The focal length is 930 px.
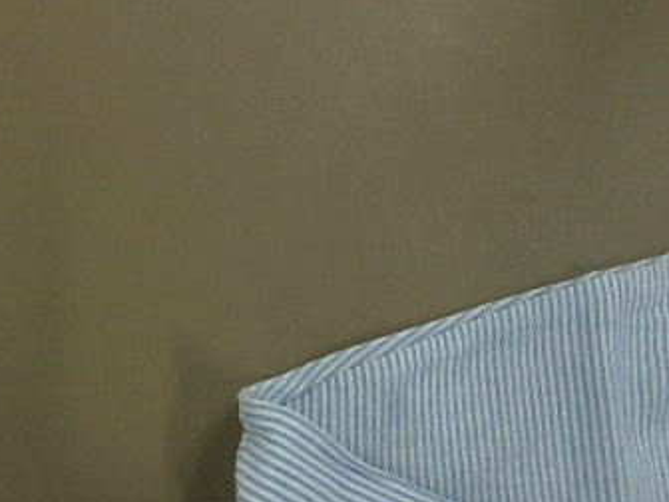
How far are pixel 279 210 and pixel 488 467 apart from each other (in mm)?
94

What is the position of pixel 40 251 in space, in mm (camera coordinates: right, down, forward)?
(-81, 0, 250)

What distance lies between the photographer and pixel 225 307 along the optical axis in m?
0.259

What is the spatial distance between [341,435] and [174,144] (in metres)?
0.097

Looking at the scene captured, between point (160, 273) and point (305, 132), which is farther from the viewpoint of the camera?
point (305, 132)

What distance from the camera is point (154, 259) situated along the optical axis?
0.258 meters

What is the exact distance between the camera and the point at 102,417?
241mm

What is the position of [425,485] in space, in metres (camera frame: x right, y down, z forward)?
(0.025, 0.064, 0.255)

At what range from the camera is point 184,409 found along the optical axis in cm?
24.7

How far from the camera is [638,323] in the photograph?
0.287 m

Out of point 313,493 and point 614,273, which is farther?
point 614,273

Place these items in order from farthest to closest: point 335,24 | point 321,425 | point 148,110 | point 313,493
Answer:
point 335,24 > point 148,110 > point 321,425 > point 313,493

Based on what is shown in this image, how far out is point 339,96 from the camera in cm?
29.1

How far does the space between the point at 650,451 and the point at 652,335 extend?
35 millimetres

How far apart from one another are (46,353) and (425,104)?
0.458ft

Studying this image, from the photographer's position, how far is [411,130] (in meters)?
0.293

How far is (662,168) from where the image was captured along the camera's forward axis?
311 mm

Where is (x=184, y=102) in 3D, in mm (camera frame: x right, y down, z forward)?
(-45, -44, 277)

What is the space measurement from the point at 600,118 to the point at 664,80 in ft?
0.093

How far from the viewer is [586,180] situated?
0.993 feet

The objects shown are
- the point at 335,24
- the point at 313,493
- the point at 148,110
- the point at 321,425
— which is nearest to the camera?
the point at 313,493

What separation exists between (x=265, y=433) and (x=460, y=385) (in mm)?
66
